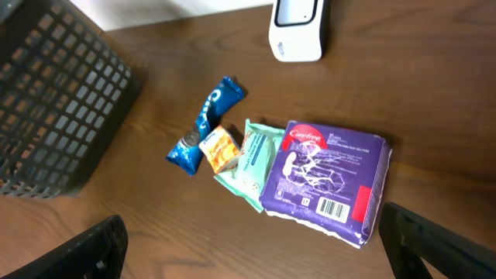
**Name the object, the packet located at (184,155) or the barcode, that is farther from the gripper's fingertips.
A: the barcode
B: the packet**
B

**Given the packet, is the purple pack left or right of it in the image?
A: right
B: left**
A

**Does moving the purple pack to where the packet is mean moving it farther from the camera or closer to the camera?
A: farther
B: closer**
A

